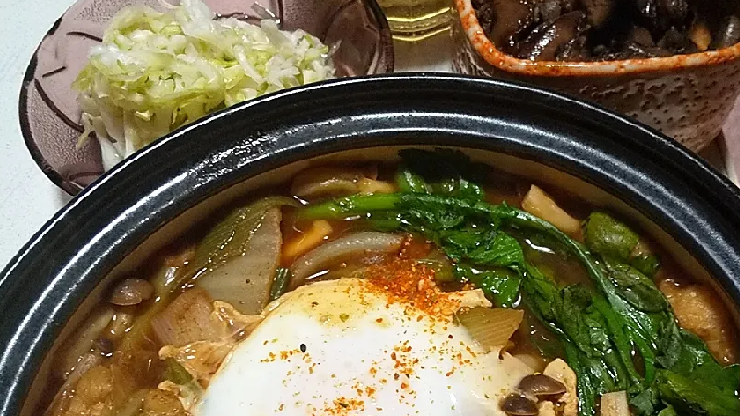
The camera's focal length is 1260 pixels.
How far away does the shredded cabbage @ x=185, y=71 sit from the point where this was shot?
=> 356 mm
